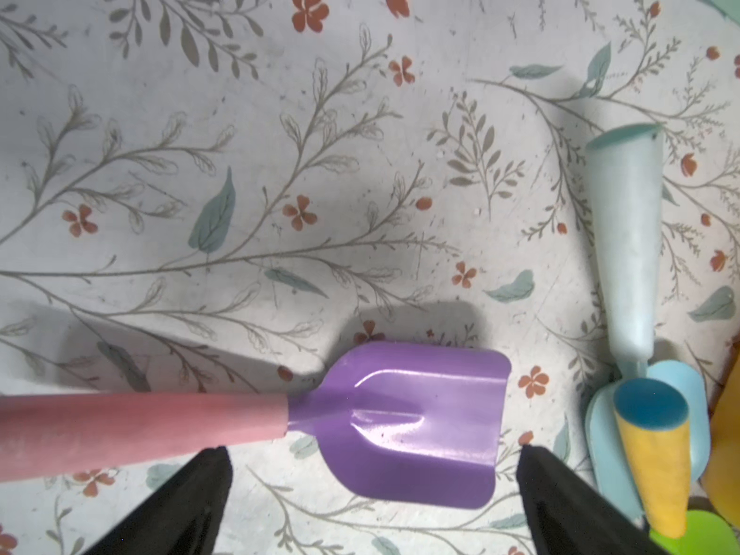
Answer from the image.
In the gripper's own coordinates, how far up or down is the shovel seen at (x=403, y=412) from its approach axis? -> down by 2.8 cm
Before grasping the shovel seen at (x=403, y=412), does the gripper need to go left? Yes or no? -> no
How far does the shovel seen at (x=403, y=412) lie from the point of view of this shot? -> 14.6 cm
